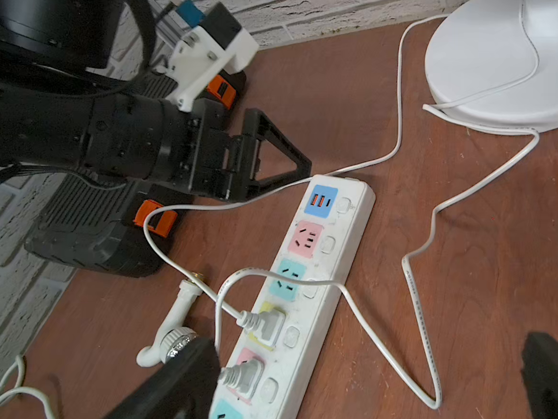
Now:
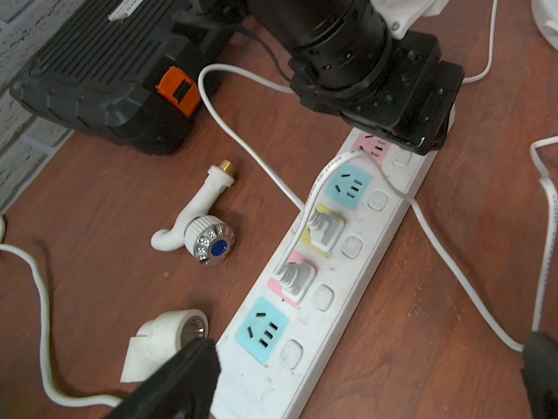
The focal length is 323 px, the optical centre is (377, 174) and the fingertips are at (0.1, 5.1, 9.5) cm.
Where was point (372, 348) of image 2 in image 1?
out of view
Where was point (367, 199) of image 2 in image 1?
[302, 289]
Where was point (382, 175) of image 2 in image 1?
[313, 264]
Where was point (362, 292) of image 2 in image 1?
[308, 375]
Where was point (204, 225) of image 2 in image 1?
[174, 337]
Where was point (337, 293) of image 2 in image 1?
[281, 383]
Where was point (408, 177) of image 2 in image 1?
[333, 263]
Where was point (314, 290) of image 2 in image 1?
[262, 384]
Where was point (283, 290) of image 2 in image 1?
[236, 389]
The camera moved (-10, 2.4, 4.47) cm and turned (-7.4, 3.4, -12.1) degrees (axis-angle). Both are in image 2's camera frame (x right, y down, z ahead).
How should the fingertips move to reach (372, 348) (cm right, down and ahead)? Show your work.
Match in image 1: out of view, so can't triangulate
Depth ≈ 24.8 cm
Right of the camera ≈ -0.4 cm
Down from the camera ≈ 12.5 cm
Offset = (right, down, depth) - fingertips = (-0.4, 12.5, 24.8) - (0.1, 5.1, 9.5) = (-0.5, 7.4, 15.3) cm
Between the fingers? no
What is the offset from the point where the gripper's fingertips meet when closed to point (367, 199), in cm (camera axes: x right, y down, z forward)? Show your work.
Match in image 1: (302, 289)
Lens distortion: small
Corrected for the turn = (302, 289) rotated by (7.4, -3.4, 12.1) degrees = (267, 226)
Shift in x = 267 - 367 = -100 px
Pixels from centre = 267 - 377 = -110 px
Depth = (focal length · move right - pixels from centre · move ahead) / shift = (323 · (-10) - (-110) · 4.47) / (-100) = (-3230 - (-491.7)) / (-100) = -2738.3 / (-100) = 27.4 cm
Right of the camera = (x - centre x) · depth / focal length = (367 - 377) · 27.4 / 323 = -0.8 cm
Down from the camera = (y - centre y) · depth / focal length = (199 - 174) · 27.4 / 323 = 2.1 cm
Offset = (right, down, depth) - fingertips = (-0.8, 2.1, 27.4) - (0.1, 5.1, 9.5) = (-0.9, -3.0, 17.9) cm
Between the fingers? no
